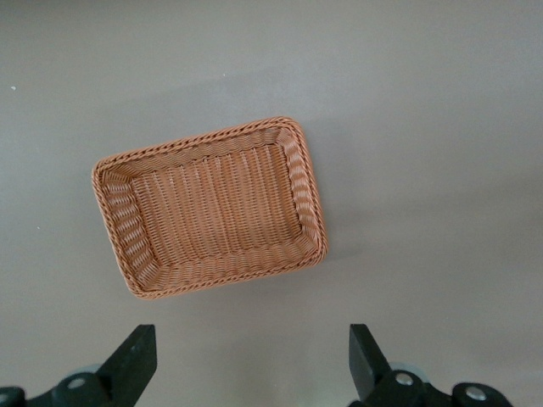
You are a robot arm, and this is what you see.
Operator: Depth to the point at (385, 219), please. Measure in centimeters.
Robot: Approx. 58.5 centimeters
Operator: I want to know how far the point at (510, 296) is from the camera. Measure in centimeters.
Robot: Approx. 60.5 centimeters
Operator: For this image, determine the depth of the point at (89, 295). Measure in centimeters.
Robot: Approx. 61.6 centimeters
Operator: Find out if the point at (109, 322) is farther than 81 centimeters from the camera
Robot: No
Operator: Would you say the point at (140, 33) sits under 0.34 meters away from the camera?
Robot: No
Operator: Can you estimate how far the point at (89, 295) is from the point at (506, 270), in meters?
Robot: Approx. 0.777 meters
